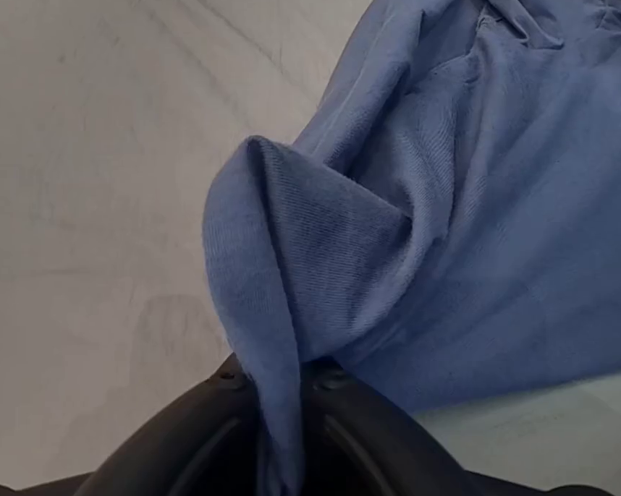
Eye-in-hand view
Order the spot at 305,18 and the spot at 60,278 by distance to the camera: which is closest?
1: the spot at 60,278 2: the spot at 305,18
1
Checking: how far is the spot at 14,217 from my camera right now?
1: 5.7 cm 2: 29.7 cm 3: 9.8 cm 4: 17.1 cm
4
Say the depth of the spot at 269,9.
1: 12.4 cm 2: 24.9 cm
2
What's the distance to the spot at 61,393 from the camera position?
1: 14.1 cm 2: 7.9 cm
1
